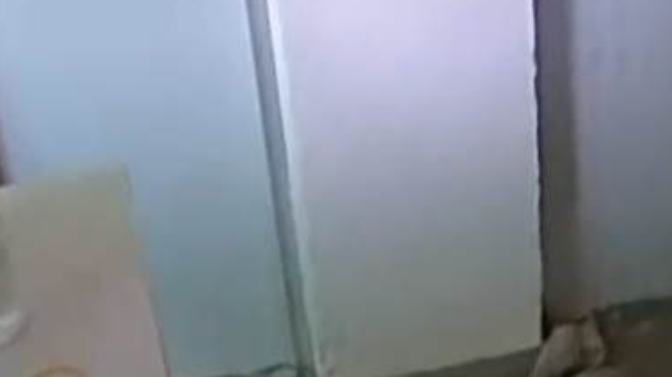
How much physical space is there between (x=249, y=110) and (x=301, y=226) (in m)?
0.20

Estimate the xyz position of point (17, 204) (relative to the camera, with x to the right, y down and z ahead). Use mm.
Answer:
(-181, 9, 794)

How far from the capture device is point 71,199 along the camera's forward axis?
0.81 metres

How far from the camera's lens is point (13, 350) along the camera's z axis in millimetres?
763

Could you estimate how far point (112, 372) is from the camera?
2.613ft

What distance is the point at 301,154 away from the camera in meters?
1.91

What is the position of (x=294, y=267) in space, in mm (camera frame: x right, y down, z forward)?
(-63, 120, 2109)

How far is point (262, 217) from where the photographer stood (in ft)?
6.75

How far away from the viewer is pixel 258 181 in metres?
2.01

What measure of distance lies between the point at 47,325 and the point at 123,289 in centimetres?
5.9

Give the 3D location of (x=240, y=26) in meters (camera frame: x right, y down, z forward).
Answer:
(-0.124, -0.209, 1.824)

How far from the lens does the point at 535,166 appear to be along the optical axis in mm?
1780

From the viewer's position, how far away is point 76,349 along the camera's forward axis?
2.592ft

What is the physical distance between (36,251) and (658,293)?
132.7cm

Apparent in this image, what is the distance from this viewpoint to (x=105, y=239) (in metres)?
0.82

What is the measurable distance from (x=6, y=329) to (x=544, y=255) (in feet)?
4.27
